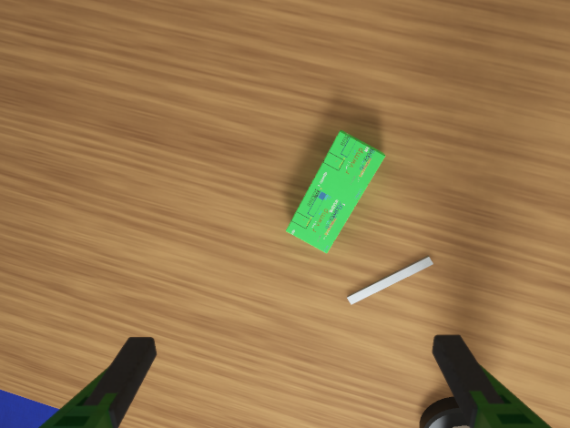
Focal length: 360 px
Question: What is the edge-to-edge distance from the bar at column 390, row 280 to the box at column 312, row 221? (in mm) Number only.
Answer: 61

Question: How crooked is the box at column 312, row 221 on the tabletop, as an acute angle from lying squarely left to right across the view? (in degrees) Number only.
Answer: 63

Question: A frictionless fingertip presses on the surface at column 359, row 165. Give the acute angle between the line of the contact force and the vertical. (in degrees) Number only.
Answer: 0

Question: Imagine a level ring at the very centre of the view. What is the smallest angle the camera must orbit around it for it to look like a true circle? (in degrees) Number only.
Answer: 19

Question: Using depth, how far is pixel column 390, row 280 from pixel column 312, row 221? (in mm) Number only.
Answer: 108

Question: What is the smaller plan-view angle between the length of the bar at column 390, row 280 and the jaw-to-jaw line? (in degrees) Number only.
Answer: 33

